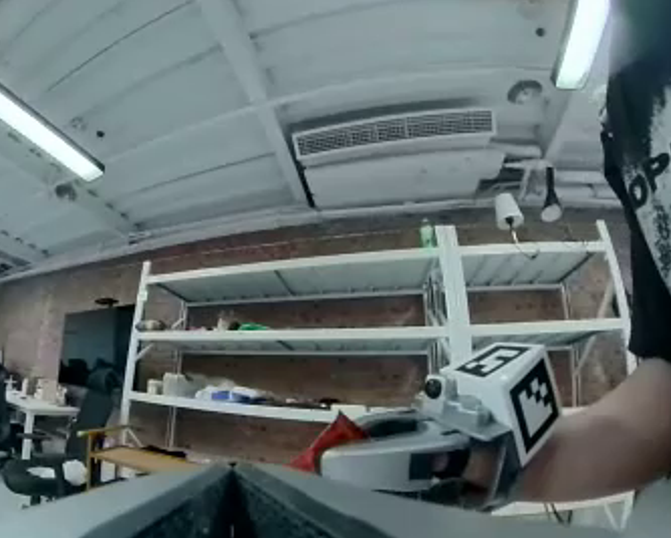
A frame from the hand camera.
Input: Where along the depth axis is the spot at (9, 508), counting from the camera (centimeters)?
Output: ~86.3 centimeters
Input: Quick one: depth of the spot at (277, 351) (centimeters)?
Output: ~217.3 centimeters
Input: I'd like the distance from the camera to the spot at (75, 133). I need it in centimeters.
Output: ~169.2 centimeters
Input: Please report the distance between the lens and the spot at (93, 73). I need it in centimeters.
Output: ~135.3 centimeters
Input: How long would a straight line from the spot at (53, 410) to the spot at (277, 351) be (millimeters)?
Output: ~2162 millimeters
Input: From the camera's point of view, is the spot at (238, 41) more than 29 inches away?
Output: yes
